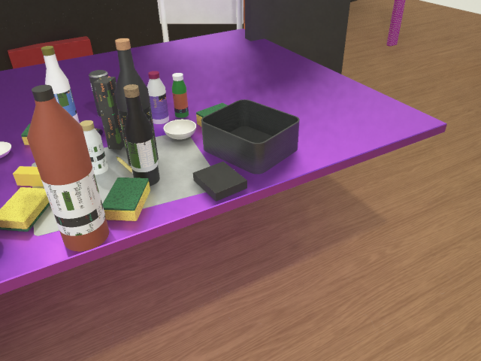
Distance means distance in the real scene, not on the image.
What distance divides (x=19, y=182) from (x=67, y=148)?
38.2 centimetres

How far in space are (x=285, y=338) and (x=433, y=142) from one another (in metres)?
1.545

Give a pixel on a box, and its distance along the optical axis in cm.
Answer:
[219, 180], 94.9 cm

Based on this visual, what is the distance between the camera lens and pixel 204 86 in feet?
4.812

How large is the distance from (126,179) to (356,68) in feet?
9.153

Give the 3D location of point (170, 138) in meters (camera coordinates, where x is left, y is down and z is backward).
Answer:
(0.194, -0.115, -1.161)

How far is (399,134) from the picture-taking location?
115.9 centimetres

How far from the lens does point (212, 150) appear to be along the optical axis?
1.079 metres

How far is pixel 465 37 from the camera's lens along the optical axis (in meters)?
3.941

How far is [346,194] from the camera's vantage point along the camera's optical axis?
1976mm

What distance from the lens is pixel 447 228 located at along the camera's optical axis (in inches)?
69.65

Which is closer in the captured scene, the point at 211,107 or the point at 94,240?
the point at 94,240

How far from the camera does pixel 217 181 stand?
0.947 meters

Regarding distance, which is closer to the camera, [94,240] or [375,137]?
[94,240]

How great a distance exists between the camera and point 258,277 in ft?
5.142

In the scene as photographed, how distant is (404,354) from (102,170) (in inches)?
41.25

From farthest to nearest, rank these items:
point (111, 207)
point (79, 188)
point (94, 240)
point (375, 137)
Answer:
1. point (375, 137)
2. point (111, 207)
3. point (94, 240)
4. point (79, 188)

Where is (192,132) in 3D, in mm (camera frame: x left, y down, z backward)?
(131, -129, -1138)
